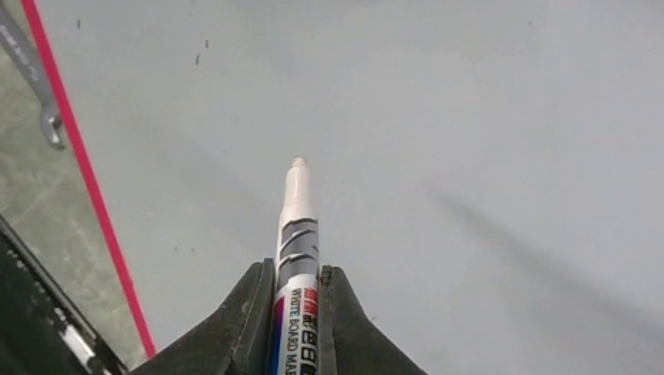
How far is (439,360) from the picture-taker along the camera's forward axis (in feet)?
0.951

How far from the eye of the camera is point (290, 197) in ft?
0.516

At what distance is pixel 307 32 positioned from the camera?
9.02 inches

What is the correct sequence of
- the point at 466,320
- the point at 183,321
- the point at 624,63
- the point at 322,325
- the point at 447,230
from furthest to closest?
the point at 183,321, the point at 466,320, the point at 447,230, the point at 624,63, the point at 322,325

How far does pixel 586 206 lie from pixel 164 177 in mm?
175

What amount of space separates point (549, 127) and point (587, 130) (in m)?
0.013

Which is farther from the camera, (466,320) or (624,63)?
(466,320)

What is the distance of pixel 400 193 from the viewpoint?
25.2cm

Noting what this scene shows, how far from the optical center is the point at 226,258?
28.8 cm

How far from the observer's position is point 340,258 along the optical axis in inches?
10.74

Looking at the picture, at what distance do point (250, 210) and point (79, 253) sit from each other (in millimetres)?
222

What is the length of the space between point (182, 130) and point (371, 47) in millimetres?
88

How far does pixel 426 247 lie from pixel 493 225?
2.9cm

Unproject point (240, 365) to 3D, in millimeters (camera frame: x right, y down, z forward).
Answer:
(-12, 24, 82)

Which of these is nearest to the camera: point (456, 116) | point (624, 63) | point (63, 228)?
point (624, 63)

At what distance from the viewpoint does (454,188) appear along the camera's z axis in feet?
0.807

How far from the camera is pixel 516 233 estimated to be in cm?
25.0

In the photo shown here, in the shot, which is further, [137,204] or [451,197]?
[137,204]

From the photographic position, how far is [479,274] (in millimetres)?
262

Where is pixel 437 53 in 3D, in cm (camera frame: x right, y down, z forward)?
(3.8, -4.8, 22.3)

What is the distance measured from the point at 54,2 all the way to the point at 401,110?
144 mm

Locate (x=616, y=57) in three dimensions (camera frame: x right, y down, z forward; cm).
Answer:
(9.6, -4.4, 21.1)
